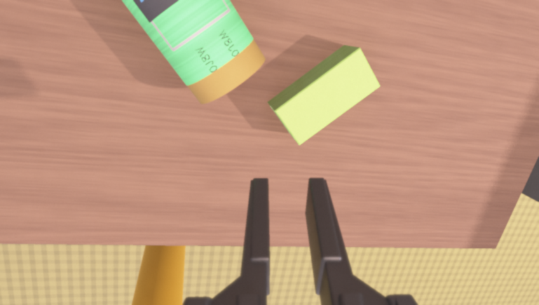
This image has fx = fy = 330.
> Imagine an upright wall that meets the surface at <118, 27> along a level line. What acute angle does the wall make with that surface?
90 degrees
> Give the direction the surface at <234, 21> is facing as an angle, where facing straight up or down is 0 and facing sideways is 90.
53 degrees
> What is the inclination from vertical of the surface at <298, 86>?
0 degrees
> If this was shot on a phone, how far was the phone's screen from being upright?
66 degrees
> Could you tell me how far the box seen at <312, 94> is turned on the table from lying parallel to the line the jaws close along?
35 degrees
